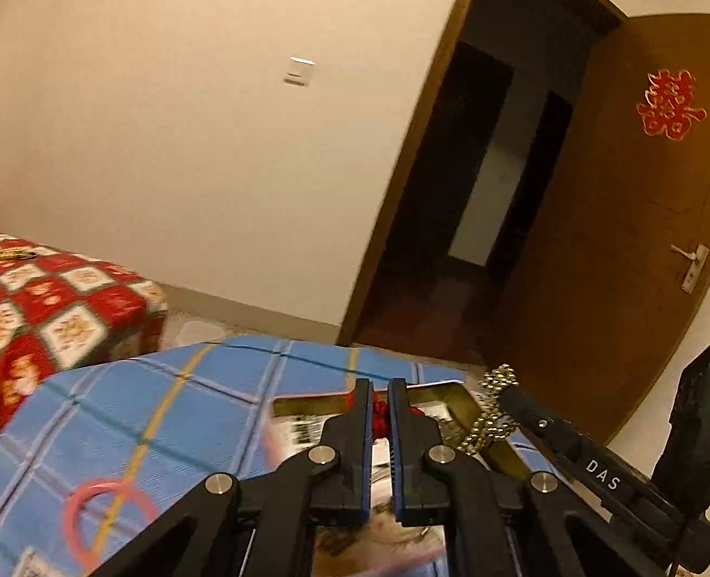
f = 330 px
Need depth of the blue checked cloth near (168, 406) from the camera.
approximately 23.8 cm
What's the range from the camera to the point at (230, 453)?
approximately 22.9 cm
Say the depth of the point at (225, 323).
approximately 139.9 cm
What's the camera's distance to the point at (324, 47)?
approximately 95.7 cm
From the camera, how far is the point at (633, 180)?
approximately 85.4 cm
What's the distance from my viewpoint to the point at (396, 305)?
approximately 207.8 cm
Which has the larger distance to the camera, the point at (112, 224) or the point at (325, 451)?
the point at (112, 224)
